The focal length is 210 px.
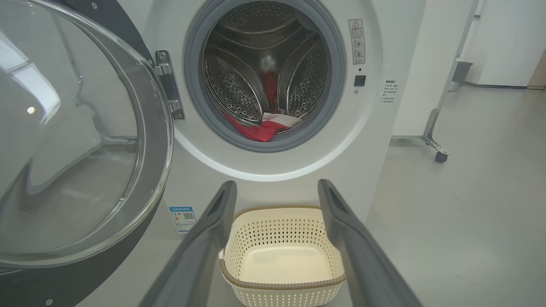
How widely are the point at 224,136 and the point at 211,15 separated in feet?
0.842

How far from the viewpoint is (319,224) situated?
61.2cm

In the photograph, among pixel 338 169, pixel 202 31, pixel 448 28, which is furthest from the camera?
pixel 448 28

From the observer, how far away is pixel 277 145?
54.6 cm

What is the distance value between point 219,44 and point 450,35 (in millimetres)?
1106

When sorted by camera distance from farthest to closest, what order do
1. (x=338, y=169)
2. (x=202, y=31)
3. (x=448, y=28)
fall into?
(x=448, y=28), (x=338, y=169), (x=202, y=31)

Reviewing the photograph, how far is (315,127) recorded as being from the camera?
1.701 ft

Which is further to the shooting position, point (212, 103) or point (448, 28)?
point (448, 28)

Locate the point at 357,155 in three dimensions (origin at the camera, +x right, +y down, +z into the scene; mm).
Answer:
(220, -22, 548)

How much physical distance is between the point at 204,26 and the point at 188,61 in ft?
0.259

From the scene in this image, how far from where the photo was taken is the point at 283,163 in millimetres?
566

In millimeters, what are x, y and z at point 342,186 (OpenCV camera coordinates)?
(198, 66, 600)

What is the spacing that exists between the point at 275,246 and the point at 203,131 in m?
0.395

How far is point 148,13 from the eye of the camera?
38.1 cm

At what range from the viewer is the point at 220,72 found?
532mm

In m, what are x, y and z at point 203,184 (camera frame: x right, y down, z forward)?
(-0.197, 0.057, 0.580)

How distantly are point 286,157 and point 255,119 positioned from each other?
130 mm

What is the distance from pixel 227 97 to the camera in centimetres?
53.0

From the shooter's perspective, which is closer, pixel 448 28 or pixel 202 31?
pixel 202 31

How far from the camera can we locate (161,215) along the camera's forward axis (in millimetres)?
631

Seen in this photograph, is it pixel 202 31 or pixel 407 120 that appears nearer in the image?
pixel 202 31

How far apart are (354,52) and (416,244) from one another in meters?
0.737

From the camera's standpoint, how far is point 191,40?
417 mm
